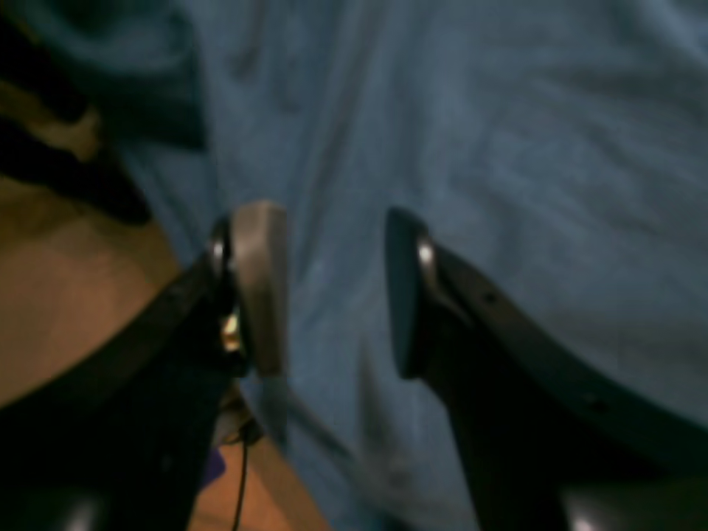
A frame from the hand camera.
(1) Find the distance between the surface at (x=133, y=367) and the camera. Measure in m.
Solution: 0.060
(2) Please tell me the depth of the surface at (x=543, y=355) as seen from the camera. Measure in m.
Solution: 0.063
(3) Can you tell how far the surface at (x=203, y=388) is from the camera? Measure in m.
Solution: 0.080
